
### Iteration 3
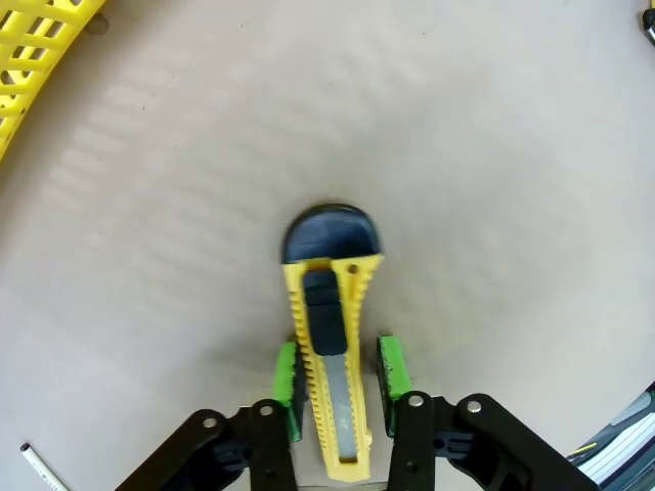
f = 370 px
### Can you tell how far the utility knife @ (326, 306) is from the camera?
12.8 centimeters

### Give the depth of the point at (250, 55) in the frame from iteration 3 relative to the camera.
12.3 centimeters

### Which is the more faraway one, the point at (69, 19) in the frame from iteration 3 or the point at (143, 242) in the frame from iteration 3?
the point at (143, 242) in the frame from iteration 3


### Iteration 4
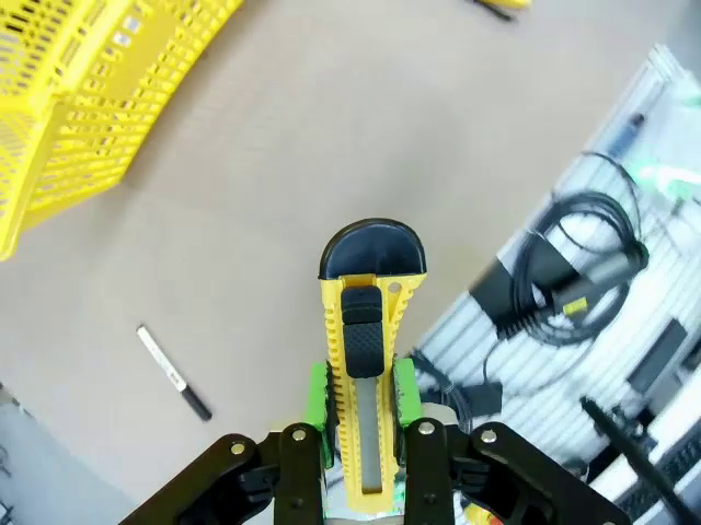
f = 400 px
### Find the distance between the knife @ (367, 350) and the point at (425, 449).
4.3 centimeters


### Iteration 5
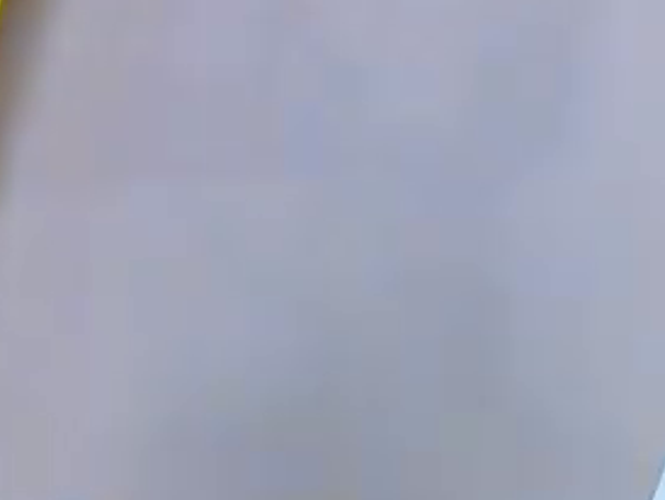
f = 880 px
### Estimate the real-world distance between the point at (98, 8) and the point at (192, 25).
4.4 centimeters

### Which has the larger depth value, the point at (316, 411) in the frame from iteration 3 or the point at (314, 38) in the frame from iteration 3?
the point at (316, 411) in the frame from iteration 3

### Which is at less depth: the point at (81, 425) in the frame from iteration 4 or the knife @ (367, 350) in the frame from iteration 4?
the knife @ (367, 350) in the frame from iteration 4

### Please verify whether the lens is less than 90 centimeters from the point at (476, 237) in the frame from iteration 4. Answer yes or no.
yes

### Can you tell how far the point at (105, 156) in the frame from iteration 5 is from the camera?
37.7 centimeters

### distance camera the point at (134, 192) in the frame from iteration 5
37.7 centimeters

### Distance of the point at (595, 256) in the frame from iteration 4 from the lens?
51.4 centimeters

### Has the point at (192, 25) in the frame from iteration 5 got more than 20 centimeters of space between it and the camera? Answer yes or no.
yes

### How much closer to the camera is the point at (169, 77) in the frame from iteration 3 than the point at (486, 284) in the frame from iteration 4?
39.3 centimeters

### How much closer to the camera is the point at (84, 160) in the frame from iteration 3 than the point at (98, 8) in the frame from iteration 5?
24.5 centimeters

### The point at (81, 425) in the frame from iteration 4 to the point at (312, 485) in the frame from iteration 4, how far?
56.7 centimeters

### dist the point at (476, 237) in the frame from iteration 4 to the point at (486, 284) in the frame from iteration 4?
16.9 centimeters

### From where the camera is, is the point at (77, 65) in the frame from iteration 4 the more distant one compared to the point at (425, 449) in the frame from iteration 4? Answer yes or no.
yes

